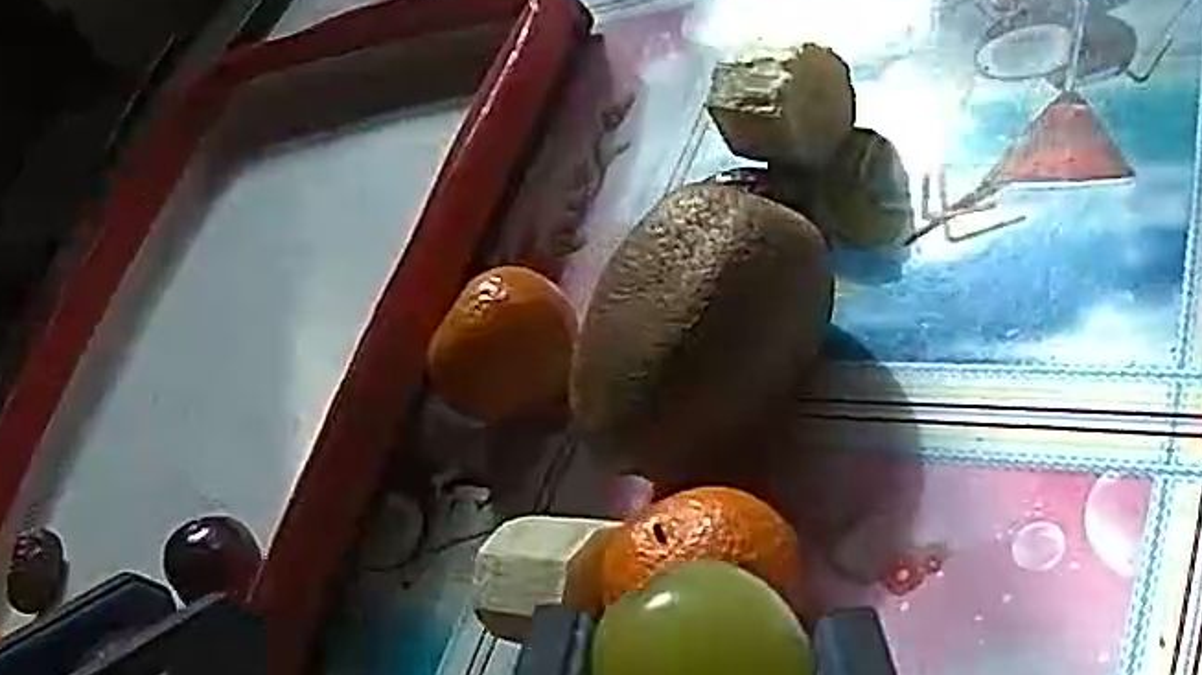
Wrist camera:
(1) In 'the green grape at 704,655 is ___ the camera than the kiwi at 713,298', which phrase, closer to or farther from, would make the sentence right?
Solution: closer to
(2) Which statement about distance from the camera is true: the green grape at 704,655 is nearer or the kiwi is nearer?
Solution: the green grape is nearer
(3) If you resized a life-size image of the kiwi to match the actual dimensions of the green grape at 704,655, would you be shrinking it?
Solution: yes
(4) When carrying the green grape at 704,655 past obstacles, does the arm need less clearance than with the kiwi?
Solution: yes
